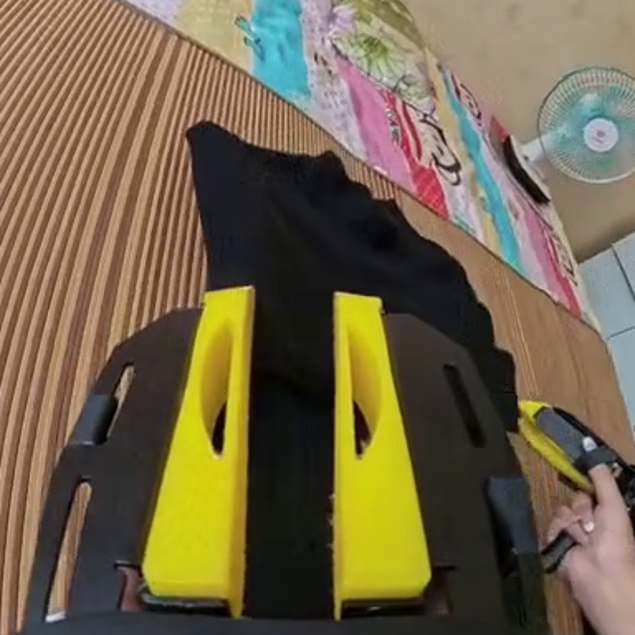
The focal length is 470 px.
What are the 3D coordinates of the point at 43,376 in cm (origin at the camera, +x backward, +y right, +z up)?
(-21.0, -13.8, -3.0)

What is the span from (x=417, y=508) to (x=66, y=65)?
14.57 inches

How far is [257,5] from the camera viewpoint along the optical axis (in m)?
0.558

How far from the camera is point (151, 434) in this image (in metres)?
0.081

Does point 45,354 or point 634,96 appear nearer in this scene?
point 45,354

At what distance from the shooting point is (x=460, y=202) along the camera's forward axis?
0.748 m

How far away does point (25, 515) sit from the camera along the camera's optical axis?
178 mm

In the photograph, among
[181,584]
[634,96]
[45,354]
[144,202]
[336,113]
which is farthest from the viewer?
[634,96]

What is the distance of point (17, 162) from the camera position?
236mm

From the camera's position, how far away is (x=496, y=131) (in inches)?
48.28

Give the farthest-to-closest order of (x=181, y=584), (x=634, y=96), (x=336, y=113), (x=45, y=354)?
(x=634, y=96)
(x=336, y=113)
(x=45, y=354)
(x=181, y=584)

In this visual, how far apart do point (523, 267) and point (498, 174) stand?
0.303m

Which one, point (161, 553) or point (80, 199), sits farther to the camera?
point (80, 199)

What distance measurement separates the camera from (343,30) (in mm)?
730

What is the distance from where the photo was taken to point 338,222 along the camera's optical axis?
430 millimetres

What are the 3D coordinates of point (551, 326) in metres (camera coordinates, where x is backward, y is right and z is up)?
(-0.817, 0.440, -0.019)

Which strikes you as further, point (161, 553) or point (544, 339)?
point (544, 339)

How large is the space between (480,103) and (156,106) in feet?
3.809

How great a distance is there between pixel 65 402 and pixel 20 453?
35mm

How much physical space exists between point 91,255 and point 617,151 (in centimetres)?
125.9

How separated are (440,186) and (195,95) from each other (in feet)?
1.529

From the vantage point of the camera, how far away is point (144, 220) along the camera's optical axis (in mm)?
293

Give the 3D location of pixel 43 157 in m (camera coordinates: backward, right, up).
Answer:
(-0.251, -0.171, 0.100)
